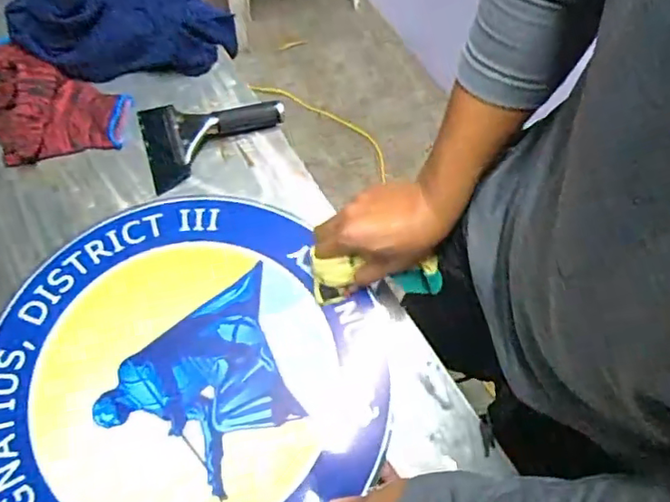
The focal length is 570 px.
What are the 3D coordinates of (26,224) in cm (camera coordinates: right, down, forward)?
(-36.4, -3.2, 69.8)

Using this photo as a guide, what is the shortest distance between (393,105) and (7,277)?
1272 millimetres

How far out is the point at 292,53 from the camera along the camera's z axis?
176.5 cm

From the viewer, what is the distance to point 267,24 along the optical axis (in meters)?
1.777

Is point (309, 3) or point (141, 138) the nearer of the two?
point (141, 138)

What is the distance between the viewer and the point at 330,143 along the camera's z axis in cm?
163.4

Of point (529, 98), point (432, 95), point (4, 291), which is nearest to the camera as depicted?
point (529, 98)

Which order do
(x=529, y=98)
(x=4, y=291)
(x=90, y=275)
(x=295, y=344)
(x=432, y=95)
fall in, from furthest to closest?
1. (x=432, y=95)
2. (x=295, y=344)
3. (x=4, y=291)
4. (x=90, y=275)
5. (x=529, y=98)

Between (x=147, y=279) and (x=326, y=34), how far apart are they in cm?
141.2

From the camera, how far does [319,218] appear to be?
71.0cm

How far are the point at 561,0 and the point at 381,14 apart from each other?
1558 millimetres

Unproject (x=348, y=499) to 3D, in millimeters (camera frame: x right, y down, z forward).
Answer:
(12, 218, 499)

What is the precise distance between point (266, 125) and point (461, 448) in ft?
1.488

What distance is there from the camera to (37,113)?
707mm

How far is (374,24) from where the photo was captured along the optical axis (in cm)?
184.7

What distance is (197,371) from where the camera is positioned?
559 mm

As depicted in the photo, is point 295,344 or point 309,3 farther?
point 309,3

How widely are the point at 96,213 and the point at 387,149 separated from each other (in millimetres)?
1076

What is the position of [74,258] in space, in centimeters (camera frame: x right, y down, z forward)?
(-26.6, 0.8, 60.2)

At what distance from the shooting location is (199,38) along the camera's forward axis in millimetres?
762

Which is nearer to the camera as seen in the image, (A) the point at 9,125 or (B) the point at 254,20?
(A) the point at 9,125

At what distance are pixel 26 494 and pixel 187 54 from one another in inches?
21.23

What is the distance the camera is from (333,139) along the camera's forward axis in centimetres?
164.5
